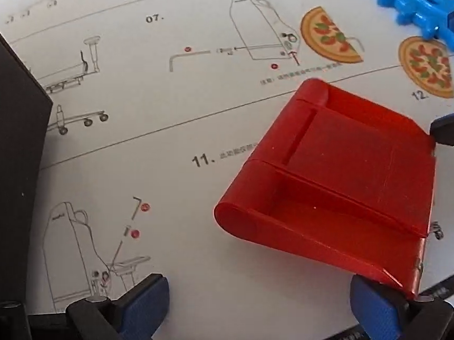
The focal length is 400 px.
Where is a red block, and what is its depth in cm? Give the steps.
Position in the image: (338, 183)
Endpoints: (254, 149), (430, 212)
Size in pixels = sqrt((430 - 254)^2 + (212 - 149)^2) = 187 px
Real size ≈ 7.4 cm
Depth = focal length * real size / size in pixels = 400 * 7.4 / 187 = 15.8 cm
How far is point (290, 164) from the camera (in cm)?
14.7
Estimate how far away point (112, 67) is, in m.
0.211
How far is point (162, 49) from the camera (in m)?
0.218
